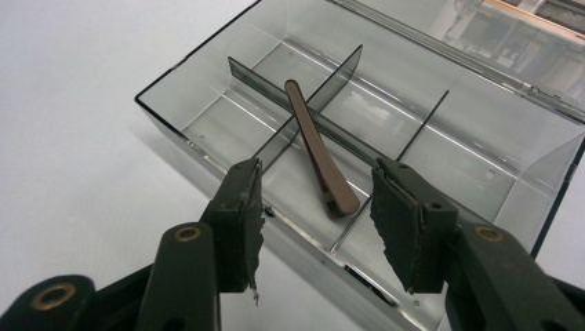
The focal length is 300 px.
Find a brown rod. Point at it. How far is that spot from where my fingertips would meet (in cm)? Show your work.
Where the fingertips would meet: at (315, 182), depth ≈ 11.2 cm
Brown rod: at (342, 200), depth ≈ 15.1 cm
Ahead = object depth - fingertip depth = 15.1 - 11.2 = 3.9 cm
Right of the fingertips ≈ 1.7 cm
Down from the fingertips ≈ 1.1 cm
Total distance = √(ahead² + right² + down²) = √(3.9² + 1.7² + 1.1²) = 4.4 cm
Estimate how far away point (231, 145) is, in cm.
18.6
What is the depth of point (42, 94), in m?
0.209
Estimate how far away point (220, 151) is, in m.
0.185
